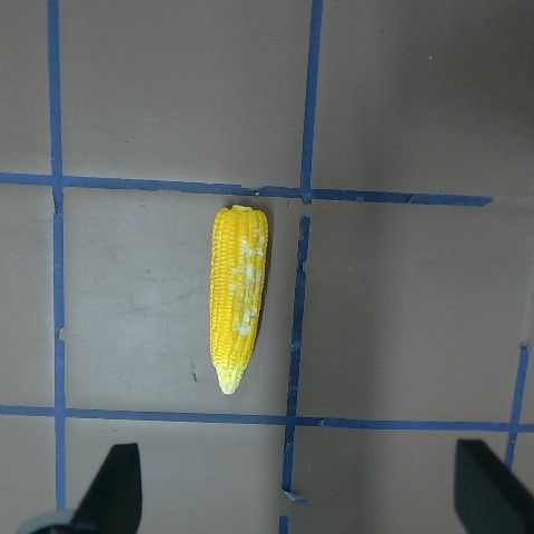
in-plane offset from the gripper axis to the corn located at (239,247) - left: 2.7 cm; up: 4.2 cm
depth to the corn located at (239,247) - 46.3 cm
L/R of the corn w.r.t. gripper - left
